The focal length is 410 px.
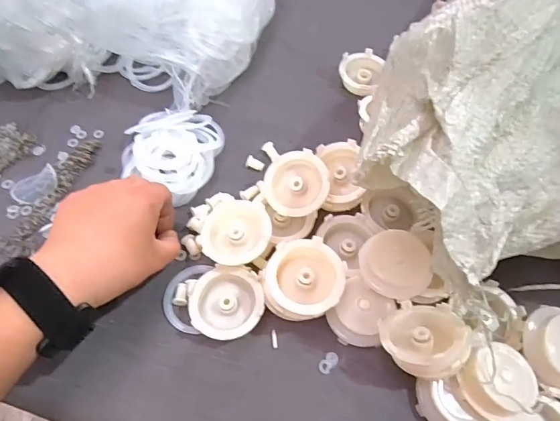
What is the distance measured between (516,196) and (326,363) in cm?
17.0

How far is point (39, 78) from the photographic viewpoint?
410mm

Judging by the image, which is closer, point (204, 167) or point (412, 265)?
point (412, 265)

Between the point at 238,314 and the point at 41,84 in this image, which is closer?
the point at 238,314

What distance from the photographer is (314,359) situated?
0.303 m

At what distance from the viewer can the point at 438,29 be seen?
0.250 m

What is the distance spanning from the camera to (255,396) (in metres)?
0.292

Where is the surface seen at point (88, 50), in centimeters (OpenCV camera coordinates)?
(-18.6, -15.5, 39.9)

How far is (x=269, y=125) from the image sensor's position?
16.38 inches

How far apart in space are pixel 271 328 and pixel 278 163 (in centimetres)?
13.3

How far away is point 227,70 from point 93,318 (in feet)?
0.862

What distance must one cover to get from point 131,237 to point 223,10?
24.8cm

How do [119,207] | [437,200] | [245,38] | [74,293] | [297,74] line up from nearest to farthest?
[437,200]
[74,293]
[119,207]
[245,38]
[297,74]

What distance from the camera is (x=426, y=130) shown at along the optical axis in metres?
0.229

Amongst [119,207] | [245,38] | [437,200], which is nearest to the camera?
[437,200]

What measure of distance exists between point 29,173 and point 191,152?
15.0cm

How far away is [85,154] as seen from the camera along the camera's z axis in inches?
14.89

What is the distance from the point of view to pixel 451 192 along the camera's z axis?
20.0 cm

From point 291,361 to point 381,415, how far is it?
0.072m

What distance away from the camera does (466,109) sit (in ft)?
0.712

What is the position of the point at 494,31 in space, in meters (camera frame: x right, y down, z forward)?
(0.125, -0.104, 0.240)

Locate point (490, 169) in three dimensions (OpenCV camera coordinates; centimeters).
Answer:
(11.1, -2.1, 21.8)

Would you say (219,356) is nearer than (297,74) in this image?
Yes
